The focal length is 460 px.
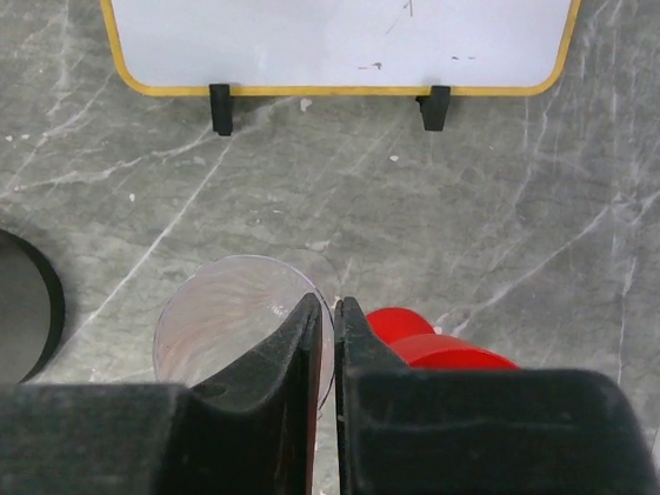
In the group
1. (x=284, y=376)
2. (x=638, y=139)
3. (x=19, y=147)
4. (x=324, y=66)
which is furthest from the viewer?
(x=638, y=139)

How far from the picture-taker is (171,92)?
30.7cm

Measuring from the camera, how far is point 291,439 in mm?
95

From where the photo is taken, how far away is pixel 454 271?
1.131ft

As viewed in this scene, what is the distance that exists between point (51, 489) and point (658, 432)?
44.9 centimetres

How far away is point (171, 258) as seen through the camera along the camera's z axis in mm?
335

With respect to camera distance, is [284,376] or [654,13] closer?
[284,376]

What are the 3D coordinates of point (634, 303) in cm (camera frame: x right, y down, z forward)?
(24.0, 4.5, 35.2)

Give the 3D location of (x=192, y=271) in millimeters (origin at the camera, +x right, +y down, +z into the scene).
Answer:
(-98, 17, 335)

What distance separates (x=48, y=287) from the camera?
1.034 ft

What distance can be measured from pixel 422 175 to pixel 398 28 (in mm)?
103

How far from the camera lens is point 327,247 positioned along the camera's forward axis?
0.340 meters

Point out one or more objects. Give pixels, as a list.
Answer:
- clear wine glass [217,310]
- red wine glass [418,340]

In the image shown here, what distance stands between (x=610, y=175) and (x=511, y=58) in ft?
0.418

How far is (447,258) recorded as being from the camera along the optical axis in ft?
1.130

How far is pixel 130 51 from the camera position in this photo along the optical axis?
29.2 cm

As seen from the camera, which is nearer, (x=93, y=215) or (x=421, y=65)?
(x=421, y=65)

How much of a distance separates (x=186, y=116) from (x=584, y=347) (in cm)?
34.6
